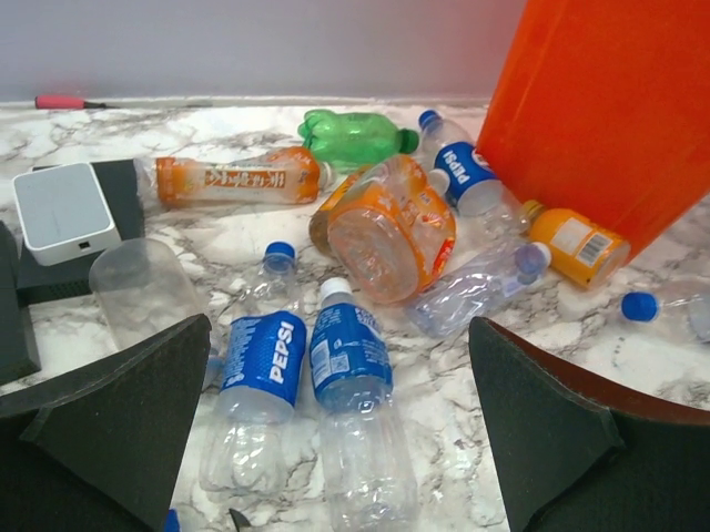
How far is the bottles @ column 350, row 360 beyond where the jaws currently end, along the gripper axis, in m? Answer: 0.078 m
